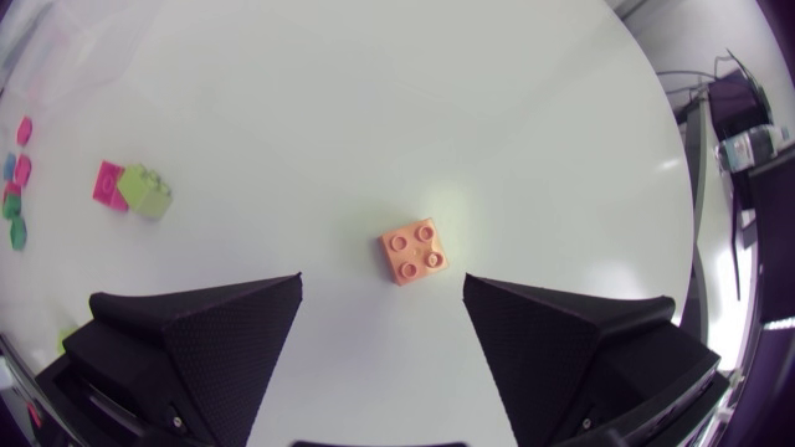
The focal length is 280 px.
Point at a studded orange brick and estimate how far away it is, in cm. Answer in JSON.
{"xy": [413, 246], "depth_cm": 15.9}
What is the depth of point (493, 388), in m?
0.17
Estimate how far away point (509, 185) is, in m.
0.19
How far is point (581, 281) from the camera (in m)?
0.19
